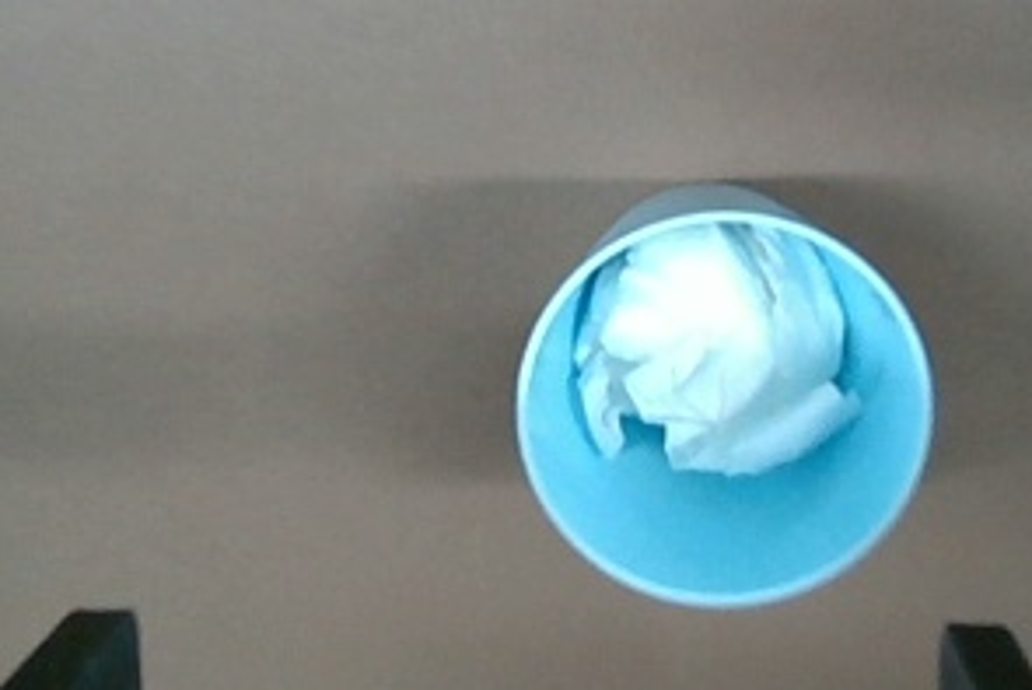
The distance between the lens and the blue cup @ 697,537 is 27.7 cm.
For the blue cup @ 697,537, the width is 8.4 cm.
